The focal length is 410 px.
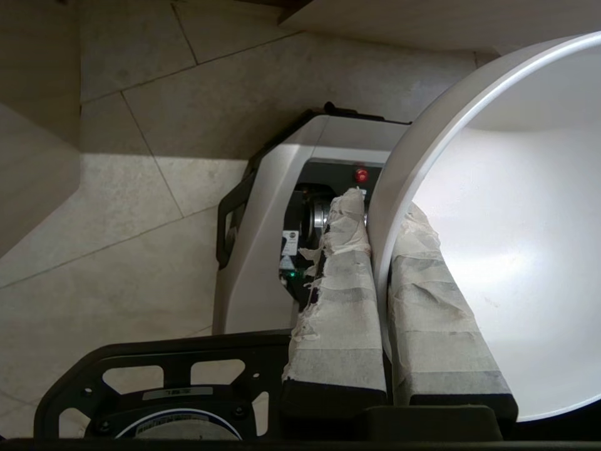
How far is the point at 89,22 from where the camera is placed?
3.003 feet

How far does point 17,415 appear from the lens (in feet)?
3.90

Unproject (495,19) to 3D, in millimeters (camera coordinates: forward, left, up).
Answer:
(554, -277, 293)

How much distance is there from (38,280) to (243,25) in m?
0.81

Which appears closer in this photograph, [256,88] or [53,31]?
[53,31]

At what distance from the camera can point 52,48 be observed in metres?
0.74

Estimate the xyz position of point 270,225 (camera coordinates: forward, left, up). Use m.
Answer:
(0.888, 0.062, -0.001)

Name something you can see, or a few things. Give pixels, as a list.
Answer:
- dish (565, 220)

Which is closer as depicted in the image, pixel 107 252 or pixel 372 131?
pixel 372 131

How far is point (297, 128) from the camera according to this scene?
84.2cm

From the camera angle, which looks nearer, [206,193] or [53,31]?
[53,31]

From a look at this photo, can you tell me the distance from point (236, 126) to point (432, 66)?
54.8 cm

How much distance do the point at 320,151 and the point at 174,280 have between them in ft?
1.87

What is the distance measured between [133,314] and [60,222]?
30.1cm

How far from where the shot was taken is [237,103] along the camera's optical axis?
3.364 ft

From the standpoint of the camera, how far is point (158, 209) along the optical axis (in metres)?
1.08

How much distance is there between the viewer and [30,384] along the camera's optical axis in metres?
1.17

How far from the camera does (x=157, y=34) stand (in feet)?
3.10
